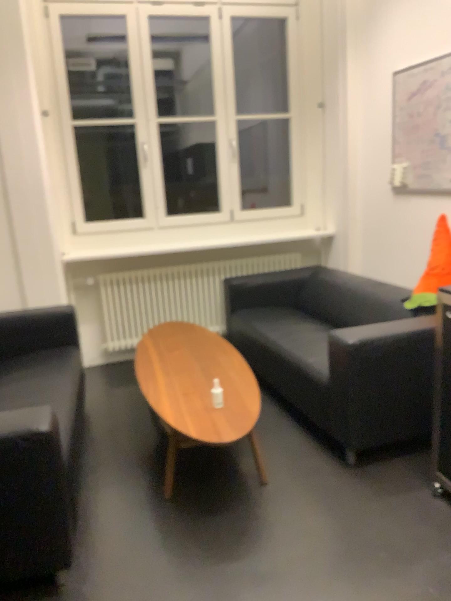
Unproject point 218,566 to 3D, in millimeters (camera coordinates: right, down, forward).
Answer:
(-22, 984, 1836)

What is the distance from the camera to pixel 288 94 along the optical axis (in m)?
4.21

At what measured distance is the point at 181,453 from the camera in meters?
2.58

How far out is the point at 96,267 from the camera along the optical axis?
3.85 m

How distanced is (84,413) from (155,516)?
1106 millimetres

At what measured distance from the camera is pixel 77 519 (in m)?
2.07

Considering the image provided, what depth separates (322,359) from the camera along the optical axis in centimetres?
260

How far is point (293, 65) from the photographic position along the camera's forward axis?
4.15 m

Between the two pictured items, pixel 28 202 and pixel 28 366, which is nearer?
pixel 28 366

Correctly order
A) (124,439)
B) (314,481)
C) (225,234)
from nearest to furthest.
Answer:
1. (314,481)
2. (124,439)
3. (225,234)

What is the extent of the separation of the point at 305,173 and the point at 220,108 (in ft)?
2.88

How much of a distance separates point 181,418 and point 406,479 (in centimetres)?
106

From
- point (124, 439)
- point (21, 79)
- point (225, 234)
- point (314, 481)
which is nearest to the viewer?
point (314, 481)

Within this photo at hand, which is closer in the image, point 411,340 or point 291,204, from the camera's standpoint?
point 411,340

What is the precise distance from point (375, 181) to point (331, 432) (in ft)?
5.82

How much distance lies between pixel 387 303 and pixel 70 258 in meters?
2.18

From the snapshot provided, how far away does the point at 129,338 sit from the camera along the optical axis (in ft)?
13.0

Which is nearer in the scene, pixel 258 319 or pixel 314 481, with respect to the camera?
pixel 314 481

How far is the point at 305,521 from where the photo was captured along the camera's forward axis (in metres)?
2.05

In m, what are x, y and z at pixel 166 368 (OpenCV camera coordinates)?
(-0.31, 0.40, 2.71)

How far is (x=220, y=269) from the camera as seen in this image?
4059mm

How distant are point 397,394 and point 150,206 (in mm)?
2426

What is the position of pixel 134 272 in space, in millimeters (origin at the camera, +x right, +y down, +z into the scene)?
(-692, -165, 3877)
